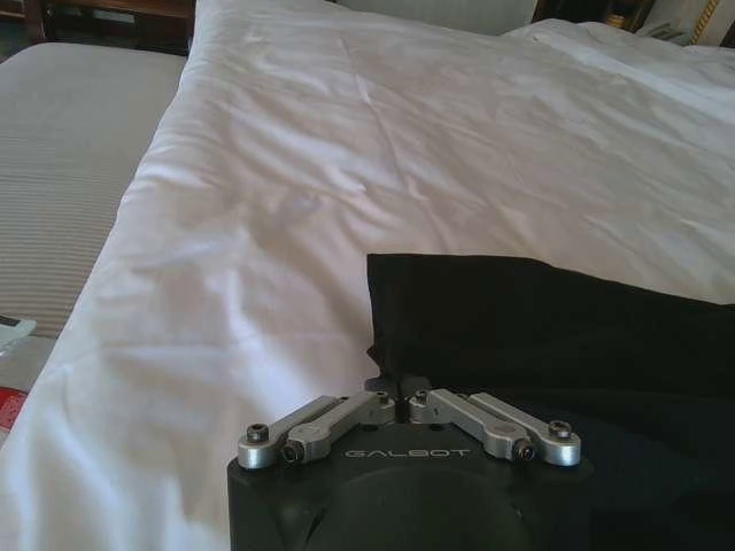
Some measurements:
<question>What depth would a depth sensor at the camera report for the spot at pixel 267,24? I need it in inches. Tell me briefly.</question>
<answer>Estimated at 42.0 inches.</answer>
<question>Which is nearest the camera out of the spot at pixel 463,285 and the spot at pixel 223,123? Tell me briefly.</question>
<answer>The spot at pixel 463,285 is closer.</answer>
<question>How far away from the viewer does the spot at pixel 248,41 sit? I need it in inches. Tell me briefly.</question>
<answer>Estimated at 37.2 inches.</answer>
